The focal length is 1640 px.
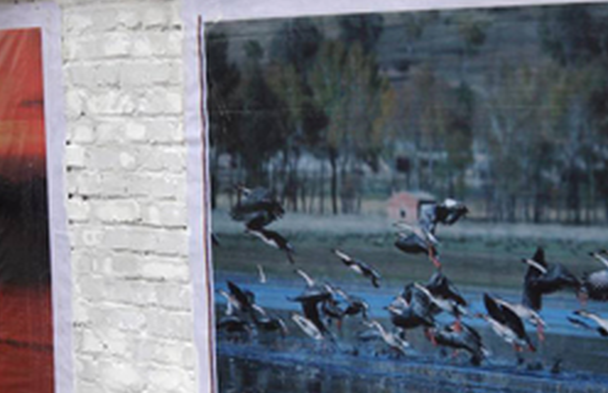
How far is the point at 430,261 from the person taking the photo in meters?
4.71

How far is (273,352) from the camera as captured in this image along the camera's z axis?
16.9ft

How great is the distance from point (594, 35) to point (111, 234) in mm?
2059

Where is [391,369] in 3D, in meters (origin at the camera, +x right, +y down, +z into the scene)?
(0.25, 0.51, 4.84)

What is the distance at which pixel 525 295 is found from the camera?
14.8 feet

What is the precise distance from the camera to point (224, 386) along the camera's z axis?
532cm

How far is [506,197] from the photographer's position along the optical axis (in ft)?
14.8

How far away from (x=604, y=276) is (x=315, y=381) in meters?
1.12

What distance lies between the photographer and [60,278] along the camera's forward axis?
5877mm

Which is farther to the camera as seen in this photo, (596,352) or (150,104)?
(150,104)

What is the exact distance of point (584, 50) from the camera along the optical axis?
4.29 metres

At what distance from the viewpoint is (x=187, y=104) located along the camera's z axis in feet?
17.6

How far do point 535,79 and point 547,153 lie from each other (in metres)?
0.20

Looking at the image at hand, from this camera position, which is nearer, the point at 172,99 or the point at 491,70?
the point at 491,70

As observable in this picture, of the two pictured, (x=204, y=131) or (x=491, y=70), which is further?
(x=204, y=131)

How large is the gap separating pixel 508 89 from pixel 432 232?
0.49 m

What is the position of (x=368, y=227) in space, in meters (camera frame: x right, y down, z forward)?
(0.19, 0.09, 4.86)

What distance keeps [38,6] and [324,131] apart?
4.77ft

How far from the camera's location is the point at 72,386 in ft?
19.2

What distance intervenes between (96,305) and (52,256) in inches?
11.3

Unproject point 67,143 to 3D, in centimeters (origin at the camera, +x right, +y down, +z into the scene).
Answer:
(-84, -19, 581)
